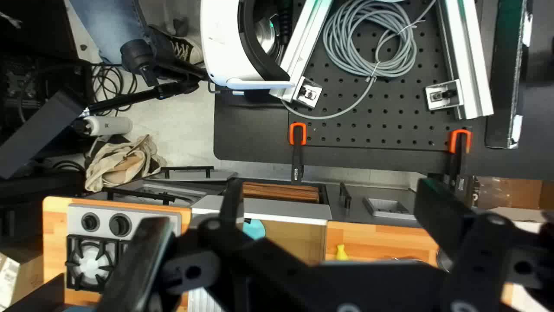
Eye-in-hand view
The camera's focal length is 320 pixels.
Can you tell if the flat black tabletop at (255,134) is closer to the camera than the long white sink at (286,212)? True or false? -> true
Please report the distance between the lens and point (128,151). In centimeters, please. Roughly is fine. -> 145 cm
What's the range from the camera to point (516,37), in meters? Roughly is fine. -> 0.51 m
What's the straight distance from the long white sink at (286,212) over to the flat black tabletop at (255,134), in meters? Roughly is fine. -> 0.30 m
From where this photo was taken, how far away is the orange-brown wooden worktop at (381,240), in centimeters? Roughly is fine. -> 71 cm
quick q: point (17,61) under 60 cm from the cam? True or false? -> false
